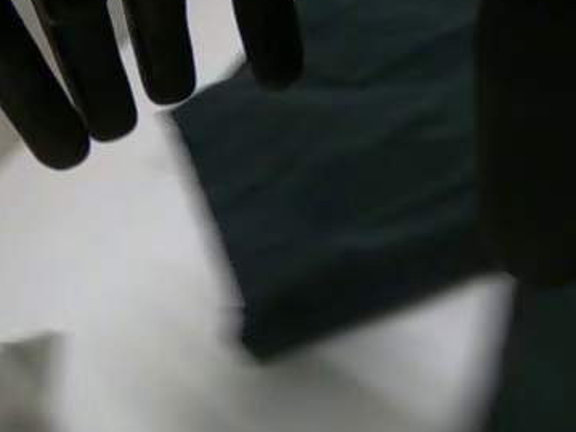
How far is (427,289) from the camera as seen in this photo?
0.884 feet

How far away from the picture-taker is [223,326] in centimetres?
31.2

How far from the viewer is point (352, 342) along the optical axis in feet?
0.886

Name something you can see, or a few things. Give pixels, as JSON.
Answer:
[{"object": "dark cloth", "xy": [384, 167]}]

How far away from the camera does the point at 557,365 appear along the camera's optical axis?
222mm

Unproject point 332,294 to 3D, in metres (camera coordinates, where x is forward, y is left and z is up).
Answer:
(0.274, -0.019, -0.034)

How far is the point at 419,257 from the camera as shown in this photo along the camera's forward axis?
26.8 centimetres

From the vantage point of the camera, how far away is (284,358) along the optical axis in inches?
11.01

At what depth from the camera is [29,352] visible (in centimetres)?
35.2

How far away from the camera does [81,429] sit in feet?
0.985

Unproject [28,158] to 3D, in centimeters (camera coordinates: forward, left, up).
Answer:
(58.8, 24.7, 5.5)
